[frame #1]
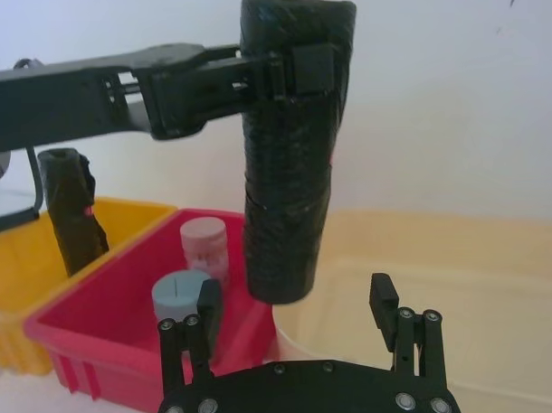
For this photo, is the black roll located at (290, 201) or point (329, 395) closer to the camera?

point (329, 395)

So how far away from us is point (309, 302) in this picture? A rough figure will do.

40 cm

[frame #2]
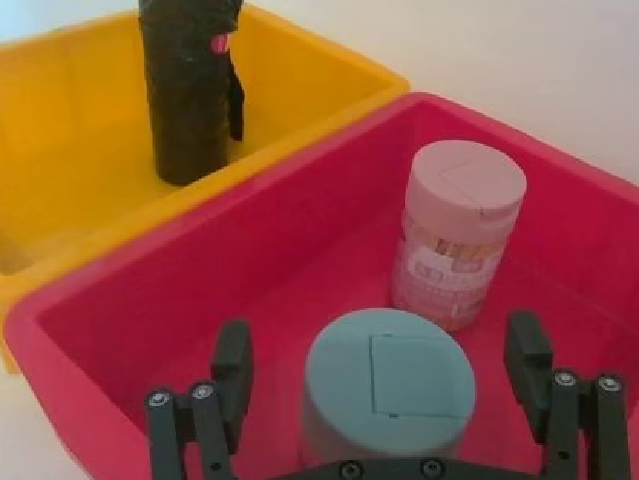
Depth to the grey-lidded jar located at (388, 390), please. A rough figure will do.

17 cm

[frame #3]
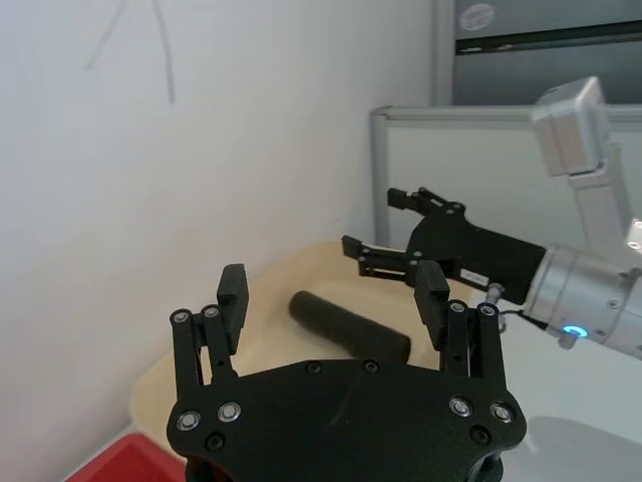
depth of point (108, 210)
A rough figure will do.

35 cm

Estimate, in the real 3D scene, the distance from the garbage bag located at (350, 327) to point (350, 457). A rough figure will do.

40 cm

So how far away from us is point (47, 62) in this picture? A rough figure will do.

28 cm

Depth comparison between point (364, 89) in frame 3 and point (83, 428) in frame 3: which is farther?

point (364, 89) in frame 3

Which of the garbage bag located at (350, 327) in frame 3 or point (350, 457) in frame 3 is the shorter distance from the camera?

point (350, 457) in frame 3

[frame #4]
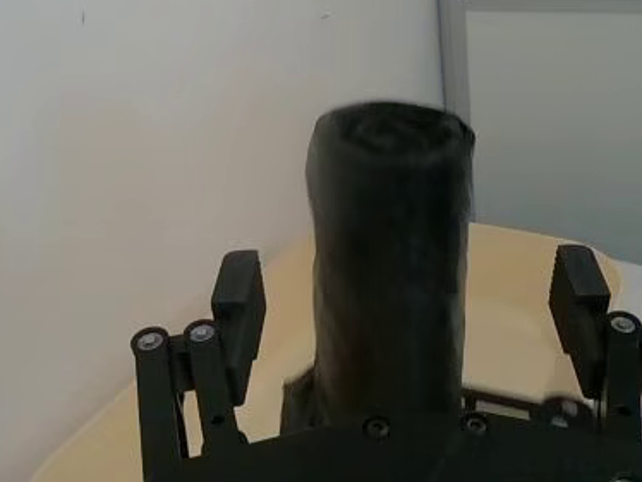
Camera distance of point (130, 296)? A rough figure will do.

46 cm

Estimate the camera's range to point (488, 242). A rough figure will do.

56 cm

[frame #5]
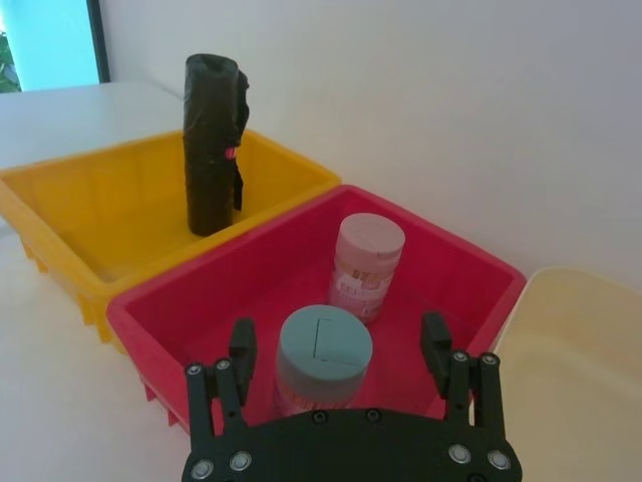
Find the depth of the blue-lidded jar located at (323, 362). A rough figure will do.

19 cm

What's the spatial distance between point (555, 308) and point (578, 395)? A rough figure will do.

7 cm

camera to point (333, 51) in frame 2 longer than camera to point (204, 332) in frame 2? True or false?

true

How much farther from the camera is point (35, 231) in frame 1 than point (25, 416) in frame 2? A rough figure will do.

19 cm

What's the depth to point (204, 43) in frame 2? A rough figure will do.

29 cm

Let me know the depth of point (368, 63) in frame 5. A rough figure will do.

41 cm

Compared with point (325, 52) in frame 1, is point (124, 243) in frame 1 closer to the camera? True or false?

false

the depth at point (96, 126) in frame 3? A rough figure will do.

32 cm

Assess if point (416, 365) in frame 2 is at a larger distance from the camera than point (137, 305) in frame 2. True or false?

false

